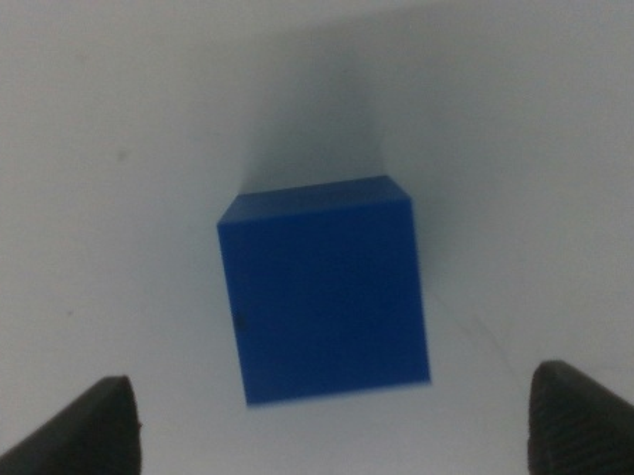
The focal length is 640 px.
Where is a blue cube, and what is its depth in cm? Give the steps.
Location: (322, 291)
Edge pixels: (230, 303), (419, 277)
Size in the image = √((419 - 230)² + (303 - 277)²) = 191 px
True size ≈ 4.8 cm
Distance from the camera = focal length × true size / size in the image = 640 × 4.8 / 191 = 16.1 cm
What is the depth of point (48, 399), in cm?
22.3
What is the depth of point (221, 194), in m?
0.209
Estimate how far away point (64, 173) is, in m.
0.207
